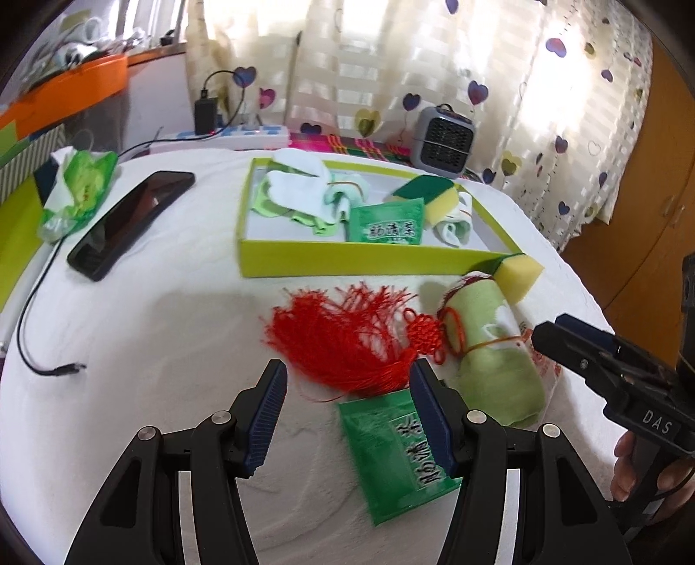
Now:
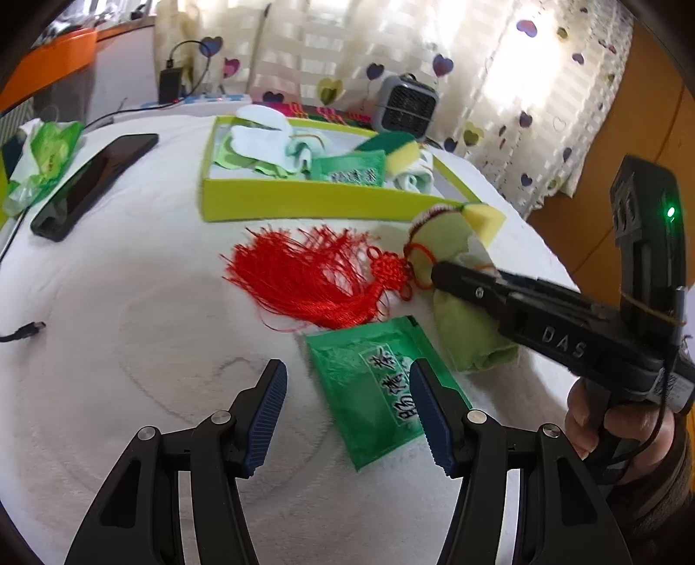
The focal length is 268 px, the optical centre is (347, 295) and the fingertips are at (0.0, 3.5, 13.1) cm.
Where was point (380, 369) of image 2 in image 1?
[407, 437]
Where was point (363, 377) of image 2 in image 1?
[390, 444]
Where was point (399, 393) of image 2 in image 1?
[421, 461]
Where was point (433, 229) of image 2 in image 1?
[466, 297]
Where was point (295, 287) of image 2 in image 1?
[331, 352]
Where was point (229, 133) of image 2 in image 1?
[266, 178]
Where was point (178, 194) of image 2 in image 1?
[216, 244]
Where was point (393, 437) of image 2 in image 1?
[412, 499]
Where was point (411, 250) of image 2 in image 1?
[445, 315]
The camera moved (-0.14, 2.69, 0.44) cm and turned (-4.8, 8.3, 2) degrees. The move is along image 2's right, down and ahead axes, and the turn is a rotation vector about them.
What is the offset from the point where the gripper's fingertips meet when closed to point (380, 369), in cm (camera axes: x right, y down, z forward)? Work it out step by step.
Same point in image 1: (407, 437)
Lens distortion: too large to triangulate
Depth by eye ≈ 13.3 cm
Right of the camera = (x - centre x) · depth / focal length = (380 - 347) · 13.3 / 268 = 1.6 cm
Down from the camera = (y - centre y) · depth / focal length = (369 - 295) · 13.3 / 268 = 3.7 cm
Offset = (right, down, depth) - fingertips = (1.6, 3.7, 13.3) - (0.0, 3.5, 13.1) = (1.6, 0.2, 0.2) cm
Between the fingers? yes
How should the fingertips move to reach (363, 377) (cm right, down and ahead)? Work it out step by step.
Same point in image 1: (390, 444)
Lens distortion: too large to triangulate
Depth by eye ≈ 12.8 cm
Right of the camera = (x - centre x) · depth / focal length = (363 - 347) · 12.8 / 268 = 0.8 cm
Down from the camera = (y - centre y) · depth / focal length = (377 - 295) · 12.8 / 268 = 3.9 cm
Offset = (right, down, depth) - fingertips = (0.8, 3.9, 12.8) - (0.0, 3.5, 13.1) = (0.8, 0.4, -0.3) cm
Between the fingers? yes
